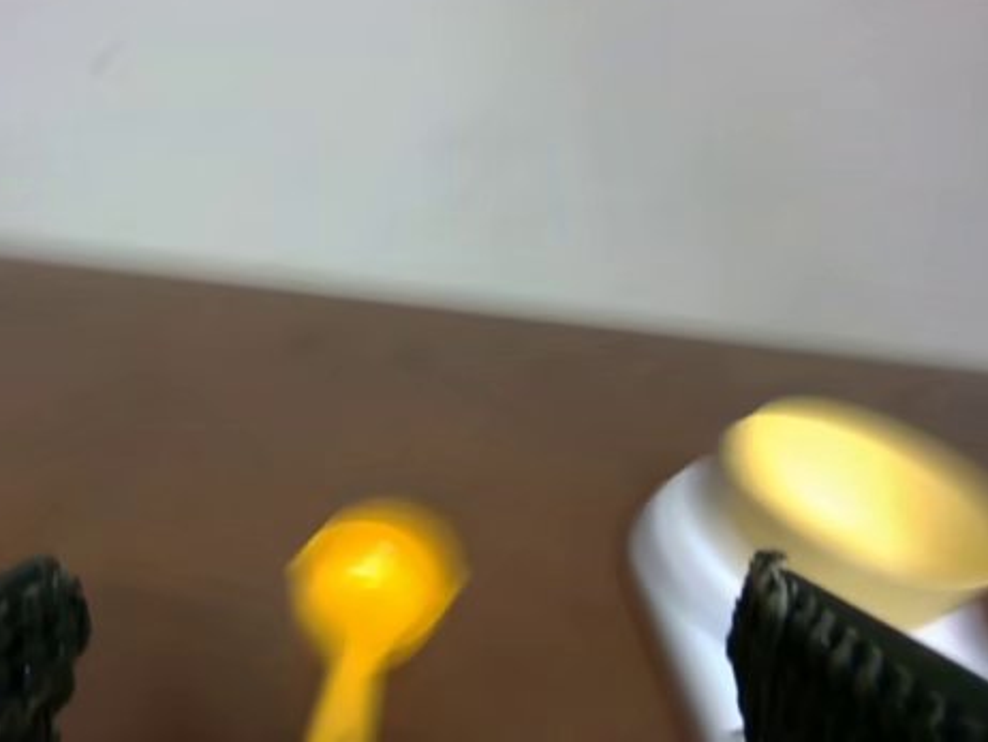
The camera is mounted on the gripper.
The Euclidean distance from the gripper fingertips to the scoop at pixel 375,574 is 22.6 centimeters.
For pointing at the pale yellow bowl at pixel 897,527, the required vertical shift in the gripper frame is down.
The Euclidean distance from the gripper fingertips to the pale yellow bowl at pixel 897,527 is 34.0 centimeters.
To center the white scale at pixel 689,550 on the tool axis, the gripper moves 12.9 centimeters to the right and 15.2 centimeters down.
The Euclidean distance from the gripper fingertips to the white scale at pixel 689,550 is 27.0 centimeters.
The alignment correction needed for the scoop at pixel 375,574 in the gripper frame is 1.8 centimeters to the left and 15.2 centimeters down.
